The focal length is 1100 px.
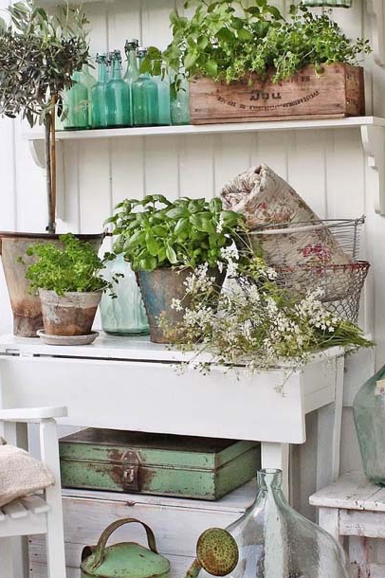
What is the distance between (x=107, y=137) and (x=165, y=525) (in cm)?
116

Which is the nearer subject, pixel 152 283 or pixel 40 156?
pixel 152 283

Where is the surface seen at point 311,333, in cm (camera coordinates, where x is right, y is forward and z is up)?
(28, 257, -10)

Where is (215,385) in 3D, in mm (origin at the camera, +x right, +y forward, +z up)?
(56, 2637, -230)

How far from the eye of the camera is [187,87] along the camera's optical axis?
3016 mm

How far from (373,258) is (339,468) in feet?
1.87

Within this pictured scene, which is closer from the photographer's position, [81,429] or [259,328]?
[259,328]

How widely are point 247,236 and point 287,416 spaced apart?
45 cm

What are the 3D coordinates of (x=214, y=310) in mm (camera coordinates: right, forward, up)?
(55, 2703, -52)

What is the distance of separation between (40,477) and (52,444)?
11 centimetres

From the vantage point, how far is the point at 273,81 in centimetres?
278

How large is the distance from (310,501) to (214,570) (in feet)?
1.44

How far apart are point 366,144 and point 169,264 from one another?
59cm

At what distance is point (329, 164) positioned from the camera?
2.99 meters

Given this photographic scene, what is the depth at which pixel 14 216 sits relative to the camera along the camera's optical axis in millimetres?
3433

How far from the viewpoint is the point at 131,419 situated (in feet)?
8.97

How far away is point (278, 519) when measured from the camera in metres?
2.33

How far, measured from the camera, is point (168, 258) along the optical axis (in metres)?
2.63

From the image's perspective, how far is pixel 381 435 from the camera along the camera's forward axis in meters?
2.70

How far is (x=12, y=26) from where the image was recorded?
11.1 ft

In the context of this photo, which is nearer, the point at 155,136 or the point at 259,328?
the point at 259,328
